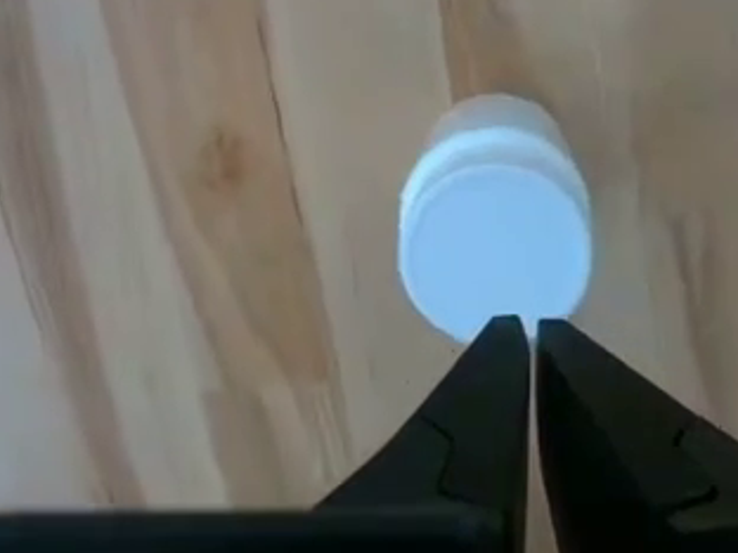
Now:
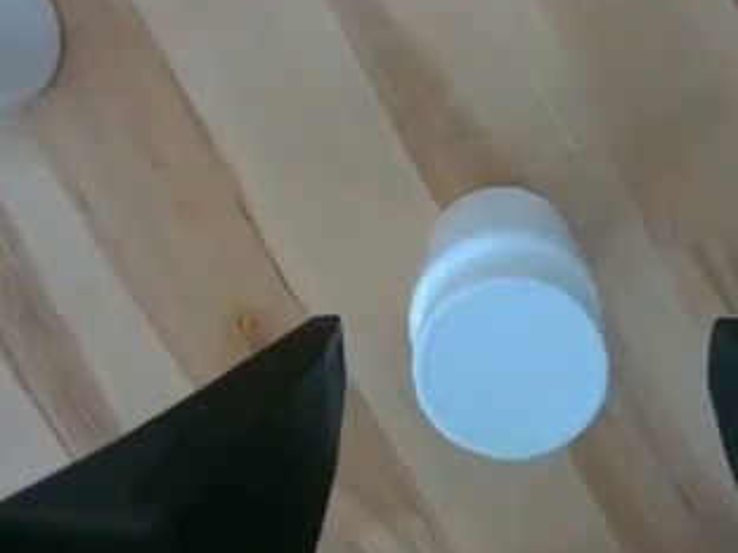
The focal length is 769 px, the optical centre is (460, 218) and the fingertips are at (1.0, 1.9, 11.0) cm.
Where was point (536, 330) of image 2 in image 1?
[533, 229]
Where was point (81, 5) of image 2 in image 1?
out of view
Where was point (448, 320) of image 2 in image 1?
[453, 191]
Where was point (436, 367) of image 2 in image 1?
[427, 232]
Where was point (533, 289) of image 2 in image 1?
[546, 189]
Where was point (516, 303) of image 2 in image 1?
[525, 197]
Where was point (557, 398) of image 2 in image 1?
[533, 293]
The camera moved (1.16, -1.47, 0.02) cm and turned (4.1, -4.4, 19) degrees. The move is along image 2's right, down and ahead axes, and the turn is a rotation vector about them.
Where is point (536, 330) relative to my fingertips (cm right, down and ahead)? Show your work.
In image 1: (533, 229)
Lens distortion: small
With the camera's turn undone = (533, 229) rotated by (-4.1, 4.4, -19) degrees = (601, 249)
Disparity in y = 249 - 330 = -81 px
Pixels from centre = 249 - 218 = 31 px
Depth = (focal length * move down - pixels from centre * move ahead) / disparity = (769 * (-1.47) - 31 * 0.02) / (-81) = (-1130.43 - 0.62) / (-81) = -1131.05 / (-81) = 14.0 cm
Right of the camera = (x - centre x) * depth / focal length = (536 - 460) * 14.0 / 769 = 1.4 cm
Down from the camera = (y - centre y) * depth / focal length = (330 - 218) * 14.0 / 769 = 2.0 cm
Offset = (right, down, depth) - fingertips = (1.4, 2.0, 14.0) - (1.0, 1.9, 11.0) = (0.4, 0.1, 3.0) cm
If I closed now, would that point be between the fingertips? no
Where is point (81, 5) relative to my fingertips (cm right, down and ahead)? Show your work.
In image 1: out of view, so can't triangulate
Estimated depth ~ 19.6 cm
Right of the camera ~ -9.8 cm
Down from the camera ~ -5.5 cm
Offset = (right, down, depth) - fingertips = (-9.8, -5.5, 19.6) - (1.0, 1.9, 11.0) = (-10.8, -7.4, 8.6) cm
If I closed now, would that point be between the fingertips? no
